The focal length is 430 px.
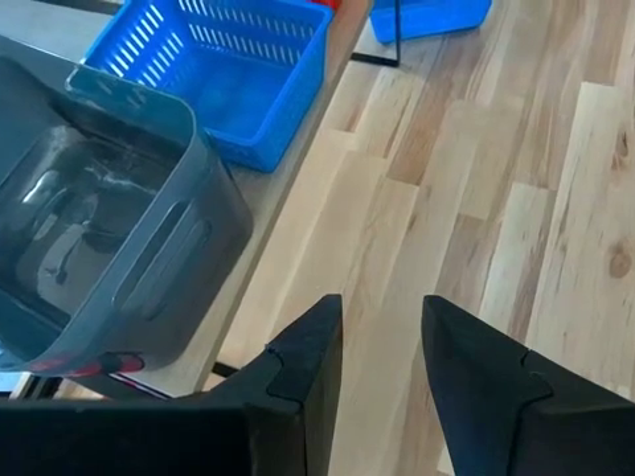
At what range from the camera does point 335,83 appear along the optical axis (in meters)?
0.34

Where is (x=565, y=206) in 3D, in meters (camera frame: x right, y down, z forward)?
(0.245, -0.031, 0.403)

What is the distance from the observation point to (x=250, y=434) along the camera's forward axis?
3.4cm

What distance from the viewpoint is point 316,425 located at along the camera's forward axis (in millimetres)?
64

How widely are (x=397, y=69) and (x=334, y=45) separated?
0.19 metres

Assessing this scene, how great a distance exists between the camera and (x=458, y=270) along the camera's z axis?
0.40 m

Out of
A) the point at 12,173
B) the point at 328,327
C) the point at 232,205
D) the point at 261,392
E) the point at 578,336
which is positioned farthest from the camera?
the point at 578,336

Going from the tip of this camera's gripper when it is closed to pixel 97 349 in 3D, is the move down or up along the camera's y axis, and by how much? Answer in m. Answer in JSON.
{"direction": "down", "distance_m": 0.030}

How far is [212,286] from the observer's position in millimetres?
269

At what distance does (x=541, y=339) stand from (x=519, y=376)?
0.35 metres

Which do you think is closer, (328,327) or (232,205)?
(328,327)

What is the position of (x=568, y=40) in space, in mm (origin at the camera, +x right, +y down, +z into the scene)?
(294, -232, 478)

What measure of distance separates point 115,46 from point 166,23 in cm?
4.9

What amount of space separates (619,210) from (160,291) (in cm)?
41.2

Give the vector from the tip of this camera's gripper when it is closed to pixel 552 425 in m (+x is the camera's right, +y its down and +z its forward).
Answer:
(0.010, 0.003, -0.058)

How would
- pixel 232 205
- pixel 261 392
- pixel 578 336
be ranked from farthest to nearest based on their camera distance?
1. pixel 578 336
2. pixel 232 205
3. pixel 261 392

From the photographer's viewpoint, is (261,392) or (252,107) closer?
(261,392)

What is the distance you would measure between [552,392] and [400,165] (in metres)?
0.42

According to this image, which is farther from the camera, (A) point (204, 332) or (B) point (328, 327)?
(A) point (204, 332)

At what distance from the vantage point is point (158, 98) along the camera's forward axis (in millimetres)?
233

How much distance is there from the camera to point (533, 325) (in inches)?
14.50

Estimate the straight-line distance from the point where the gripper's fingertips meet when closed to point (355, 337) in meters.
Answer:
0.30

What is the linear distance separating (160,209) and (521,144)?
0.39m

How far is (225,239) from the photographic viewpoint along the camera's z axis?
0.26m

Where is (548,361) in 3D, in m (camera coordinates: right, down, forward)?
(0.038, 0.021, 0.068)

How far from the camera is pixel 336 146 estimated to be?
48.2cm

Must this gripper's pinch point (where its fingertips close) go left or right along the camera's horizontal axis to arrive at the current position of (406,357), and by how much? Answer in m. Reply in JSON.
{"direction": "right", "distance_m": 0.062}
